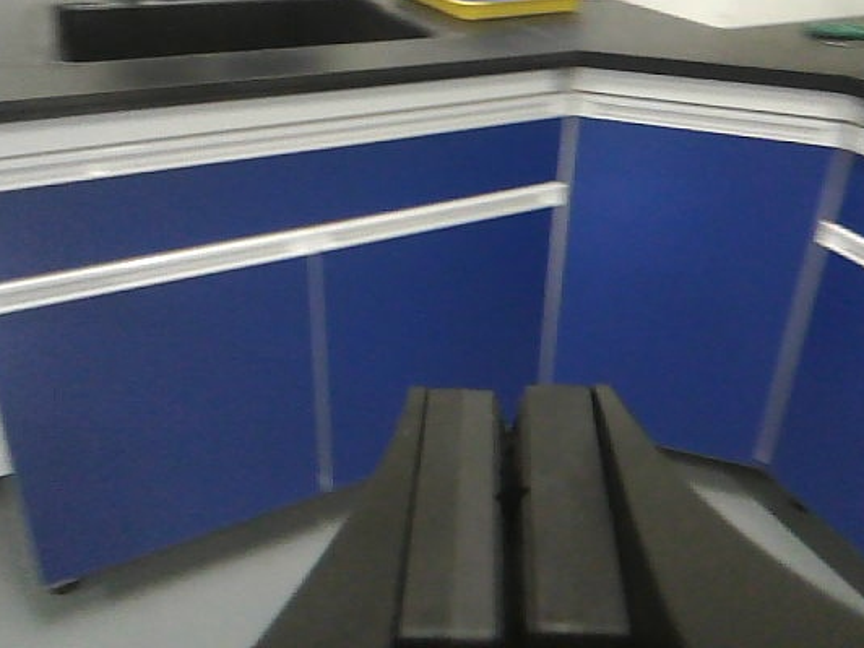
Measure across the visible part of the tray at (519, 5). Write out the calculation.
Physical size ≈ 27.7 cm
Edges: (417, 0), (577, 9)
Apparent size = sqrt((577 - 417)^2 + (9 - 0)^2) = 160 px
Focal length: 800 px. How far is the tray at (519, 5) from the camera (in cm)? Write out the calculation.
Depth = focal length * physical size / apparent size = 800 * 27.7 / 160 = 138.5 cm
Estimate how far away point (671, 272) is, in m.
1.26
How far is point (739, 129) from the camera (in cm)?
114.4
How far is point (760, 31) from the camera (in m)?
1.28
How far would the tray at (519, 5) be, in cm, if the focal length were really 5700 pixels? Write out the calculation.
Depth = focal length * physical size / apparent size = 5700 * 27.7 / 160 = 986.8 cm
